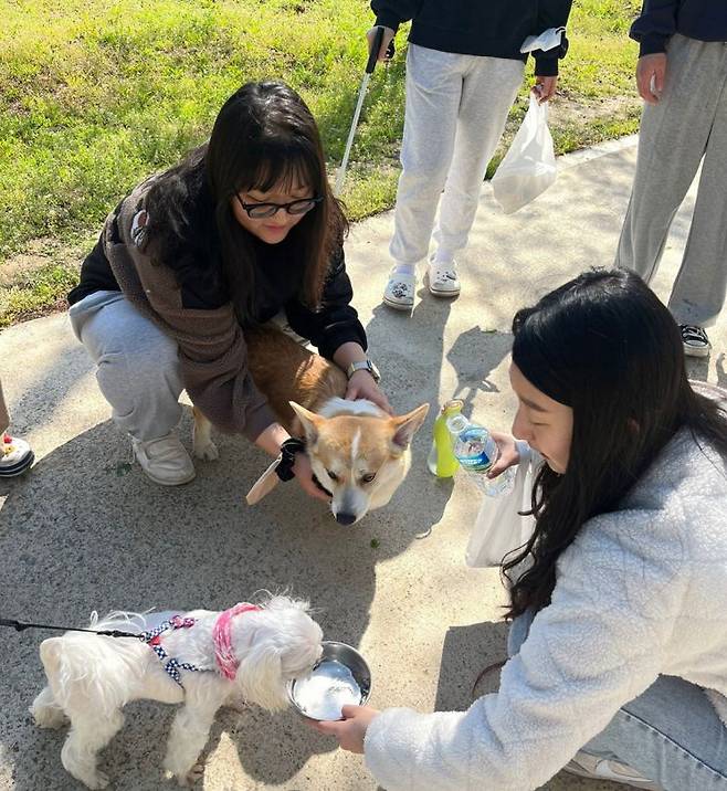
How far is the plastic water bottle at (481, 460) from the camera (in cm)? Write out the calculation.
Endpoints: (452, 417), (504, 492)
True size ≈ 29.2 cm
Size in pixels = sqrt((504 - 452)^2 + (492 - 417)^2) = 91 px
Focal length ≈ 720 px
Distance from the camera = focal length * true size / size in pixels = 720 * 29.2 / 91 = 231.0 cm
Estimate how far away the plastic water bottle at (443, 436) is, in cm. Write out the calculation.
Endpoints: (448, 401), (443, 479)
True size ≈ 32.0 cm
Size in pixels = sqrt((448 - 443)^2 + (479 - 401)^2) = 78 px
Distance from the camera = focal length * true size / size in pixels = 720 * 32.0 / 78 = 295.4 cm
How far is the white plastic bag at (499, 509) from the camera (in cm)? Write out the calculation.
Endpoints: (529, 451), (491, 567)
True size ≈ 40.4 cm
Size in pixels = sqrt((529 - 491)^2 + (567 - 451)^2) = 122 px
Distance from the camera = focal length * true size / size in pixels = 720 * 40.4 / 122 = 238.4 cm
